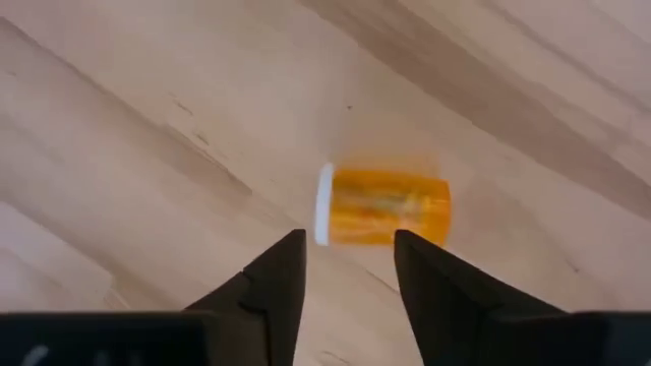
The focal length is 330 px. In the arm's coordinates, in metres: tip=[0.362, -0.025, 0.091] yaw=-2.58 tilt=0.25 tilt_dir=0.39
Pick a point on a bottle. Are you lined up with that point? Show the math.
Bottle: at (383, 207)
Spot straight below the gripper: (373, 183)
Offset right in the image: about 0.005 m
Offset up in the image: about -0.010 m
Image right, in the arm's axes = (cos(yaw), sin(yaw)) = (cos(-2.58), sin(-2.58)) = (-0.846, -0.533)
Image up, in the arm's axes = (-sin(yaw), cos(yaw)) = (0.533, -0.846)
Move = offset right * image right + offset up * image up = 0.005 * (-0.846, -0.533) + (-0.010) * (0.533, -0.846) = (-0.010, 0.006) m
New position = tip + move = (0.362, -0.025) + (-0.010, 0.006) = (0.352, -0.019) m
Length of the move = sqrt((-0.010)^2 + 0.006^2) = 0.012 m
Lined up (within 0.02 m)? 0.012 < 0.02, so yes
